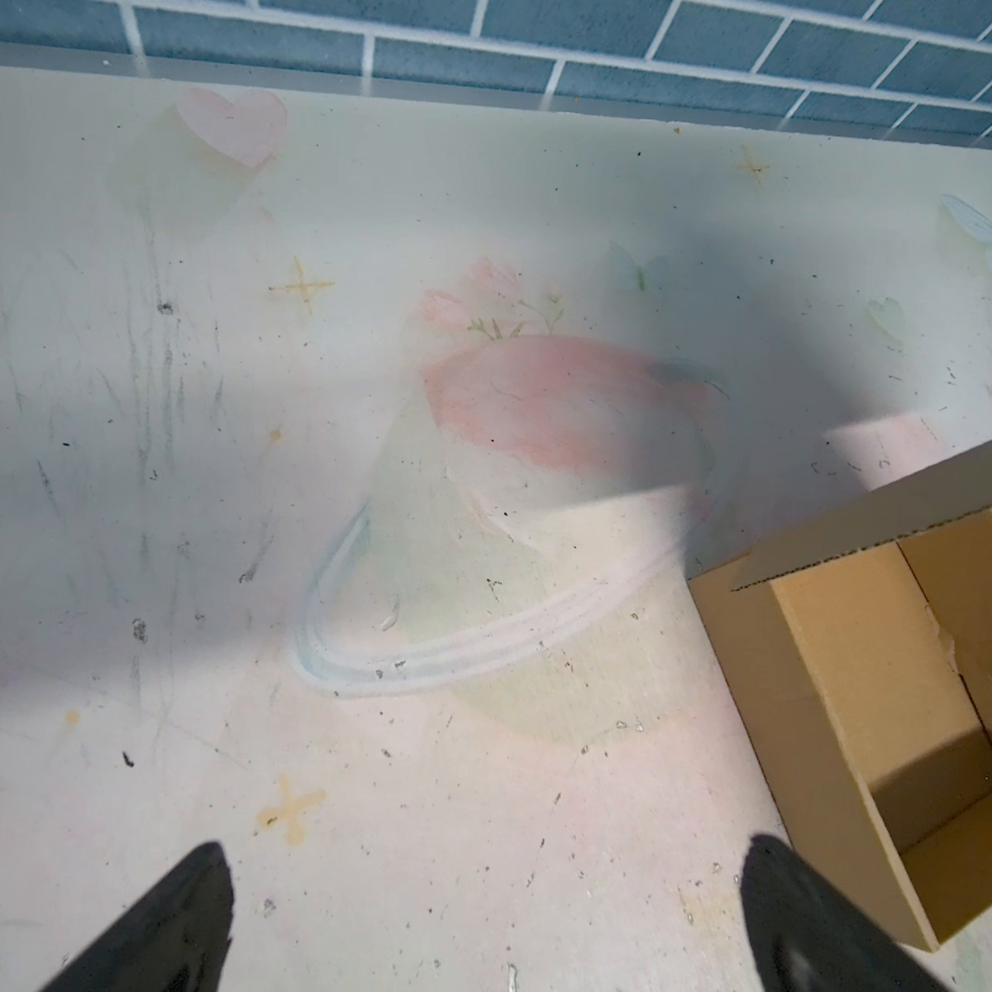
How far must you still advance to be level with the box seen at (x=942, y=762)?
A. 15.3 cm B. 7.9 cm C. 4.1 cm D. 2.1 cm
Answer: A
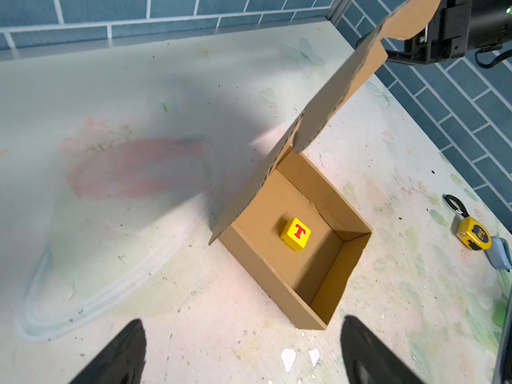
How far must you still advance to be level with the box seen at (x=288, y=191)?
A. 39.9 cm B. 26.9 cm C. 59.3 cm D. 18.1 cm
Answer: B
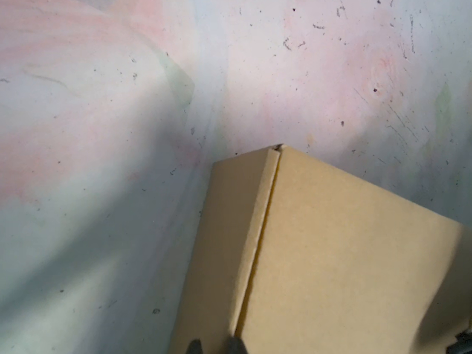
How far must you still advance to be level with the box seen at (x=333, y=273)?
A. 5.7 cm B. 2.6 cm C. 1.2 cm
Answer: B
